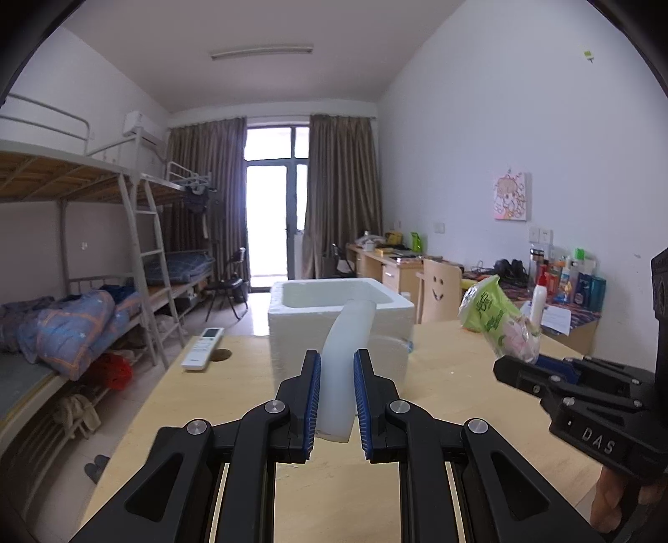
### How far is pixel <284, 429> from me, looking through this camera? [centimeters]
7.1 cm

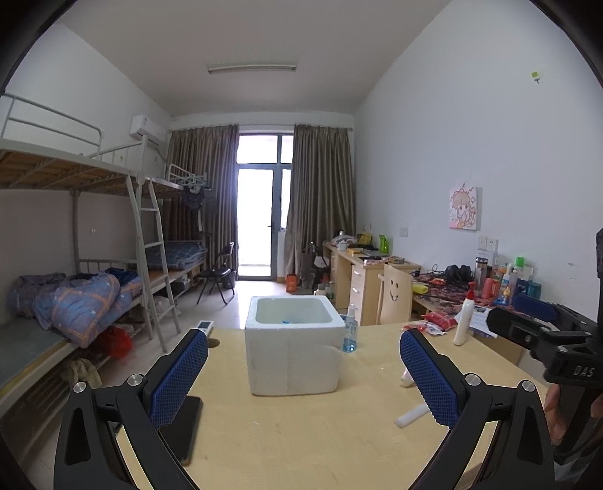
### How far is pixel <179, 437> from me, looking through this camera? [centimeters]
24.8 cm

